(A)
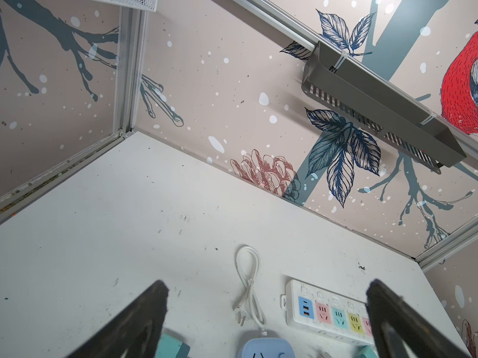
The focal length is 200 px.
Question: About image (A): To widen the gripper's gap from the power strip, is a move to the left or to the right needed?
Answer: Left.

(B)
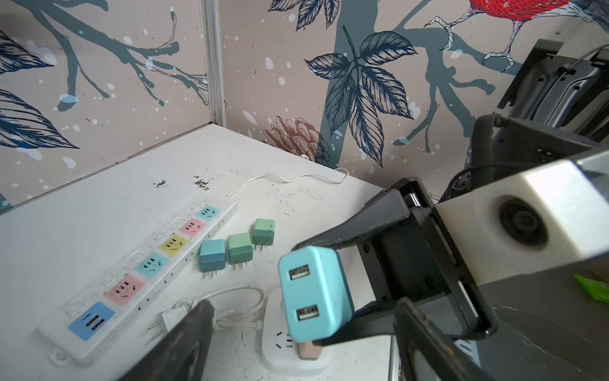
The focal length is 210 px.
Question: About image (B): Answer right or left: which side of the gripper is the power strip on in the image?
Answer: Left.

